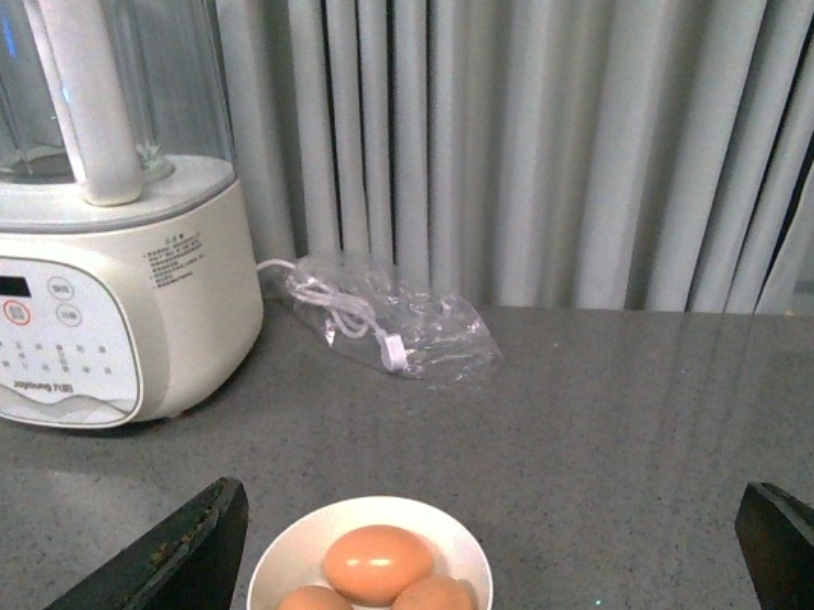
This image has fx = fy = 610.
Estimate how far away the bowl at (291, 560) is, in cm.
29.4
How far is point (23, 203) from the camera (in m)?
0.401
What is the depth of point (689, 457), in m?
0.456
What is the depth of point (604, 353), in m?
0.594
